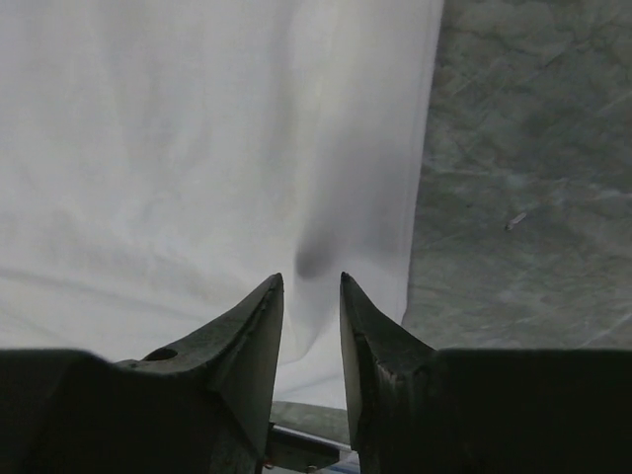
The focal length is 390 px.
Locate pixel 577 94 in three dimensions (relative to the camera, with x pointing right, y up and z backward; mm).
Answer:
(78, 44, -119)

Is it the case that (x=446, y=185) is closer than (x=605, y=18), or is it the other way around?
(x=605, y=18)

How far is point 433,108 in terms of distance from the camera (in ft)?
0.413

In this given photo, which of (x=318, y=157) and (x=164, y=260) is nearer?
(x=318, y=157)

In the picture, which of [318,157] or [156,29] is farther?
[318,157]

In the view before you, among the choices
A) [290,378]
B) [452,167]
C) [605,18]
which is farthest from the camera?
[290,378]

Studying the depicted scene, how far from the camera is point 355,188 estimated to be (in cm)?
15.1

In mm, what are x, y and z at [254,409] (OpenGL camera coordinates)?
(-17, -41, -92)

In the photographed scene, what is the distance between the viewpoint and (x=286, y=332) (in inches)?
9.12

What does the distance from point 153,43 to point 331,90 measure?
5.6 cm

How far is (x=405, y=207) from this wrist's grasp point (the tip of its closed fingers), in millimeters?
49

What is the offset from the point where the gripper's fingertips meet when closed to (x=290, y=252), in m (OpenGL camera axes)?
(-0.010, 0.010, -0.031)

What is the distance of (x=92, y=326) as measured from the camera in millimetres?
244

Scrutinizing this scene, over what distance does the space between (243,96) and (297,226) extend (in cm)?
6.0

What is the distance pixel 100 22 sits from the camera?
0.374ft

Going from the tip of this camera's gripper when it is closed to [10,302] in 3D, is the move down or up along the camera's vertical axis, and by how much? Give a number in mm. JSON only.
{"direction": "down", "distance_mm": 22}

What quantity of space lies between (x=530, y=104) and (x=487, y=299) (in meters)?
0.105

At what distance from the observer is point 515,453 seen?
29mm

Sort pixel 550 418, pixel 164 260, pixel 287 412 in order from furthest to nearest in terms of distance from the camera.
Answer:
pixel 287 412
pixel 164 260
pixel 550 418

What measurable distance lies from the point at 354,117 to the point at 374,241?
60 mm

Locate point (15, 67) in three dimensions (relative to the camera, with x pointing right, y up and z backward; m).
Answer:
(-0.101, 0.055, -0.126)

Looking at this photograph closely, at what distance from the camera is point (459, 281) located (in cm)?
18.7

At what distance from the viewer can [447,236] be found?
0.544ft

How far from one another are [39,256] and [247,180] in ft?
0.421

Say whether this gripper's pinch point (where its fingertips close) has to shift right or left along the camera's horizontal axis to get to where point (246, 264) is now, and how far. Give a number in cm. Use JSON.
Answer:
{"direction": "left", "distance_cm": 3.2}

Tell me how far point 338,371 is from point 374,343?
0.630ft

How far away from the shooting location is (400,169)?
0.143 m
